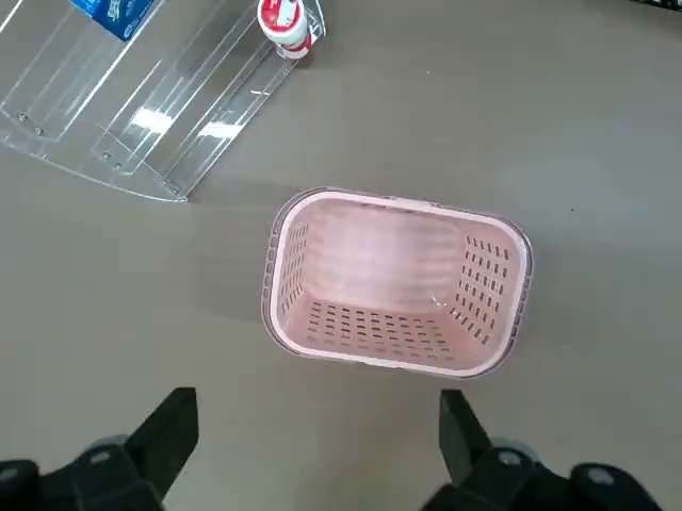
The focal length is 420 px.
### Would the spot at x=141, y=178 be farther from the viewpoint than the small red-capped bottle @ x=286, y=23?
Yes

### Please tell me the depth of the spot at x=176, y=111 as seen from the camera. Report lengths in m.
Around 0.592 m

### Which object has the greater depth, the spot at x=263, y=373 or the spot at x=178, y=471?
The spot at x=263, y=373

### Estimate the distance between the camera and the spot at x=234, y=290. Report lengths in m.
Around 0.648 m

